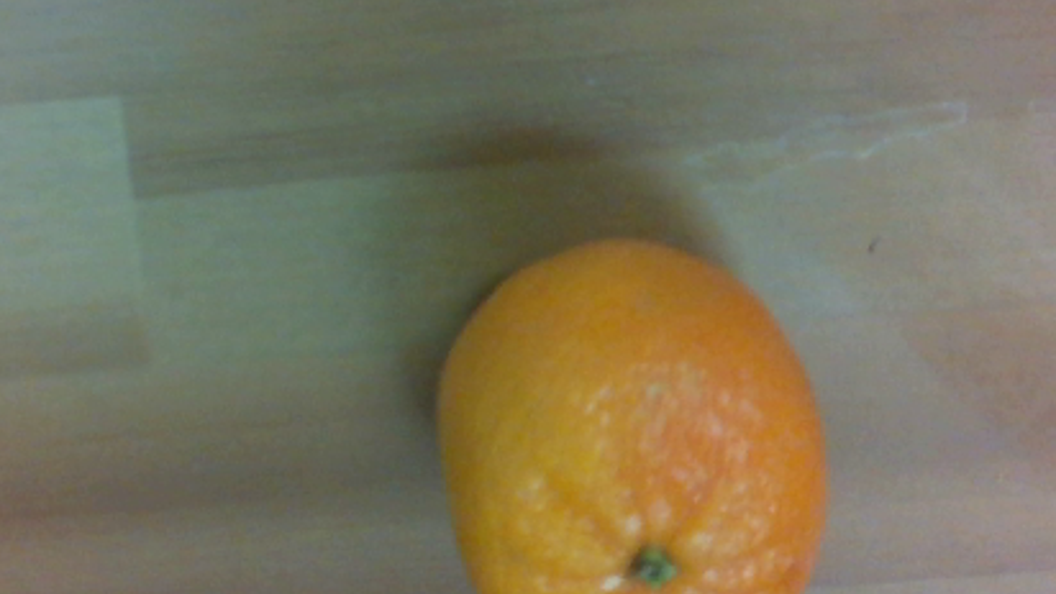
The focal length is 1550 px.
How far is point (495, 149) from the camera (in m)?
0.211
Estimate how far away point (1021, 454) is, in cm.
21.8
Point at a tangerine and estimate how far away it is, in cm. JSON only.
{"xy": [631, 459], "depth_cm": 17.9}
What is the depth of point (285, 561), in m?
0.223
